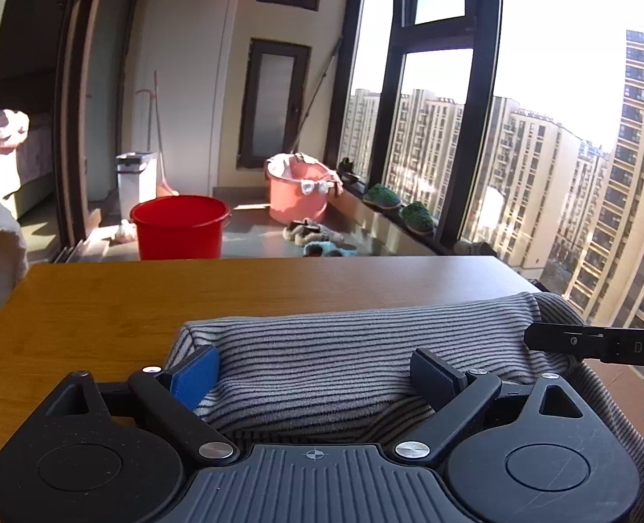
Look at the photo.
Operator: How far off is point <259, 6> from whoever took this picture? [meters]
Robot: 1.79
Operator: How far off is point <340, 303> from whoever took this picture? [meters]
Robot: 0.28
Operator: How far off is point <236, 174> from whoever took this picture? [meters]
Robot: 2.32
Operator: How far off is point <407, 223> from whoever took this picture? [meters]
Robot: 1.49
Operator: How far off is point <330, 179> from whoever took this picture? [meters]
Robot: 2.03
Operator: How far off is point <198, 129> from whoever took this picture? [meters]
Robot: 2.05
Operator: Roughly how far is point <198, 129> from point <259, 6> in the actual scene? [meters]
Robot: 1.01
Operator: Distance of point <137, 158> from the lens? [meters]
Robot: 1.49
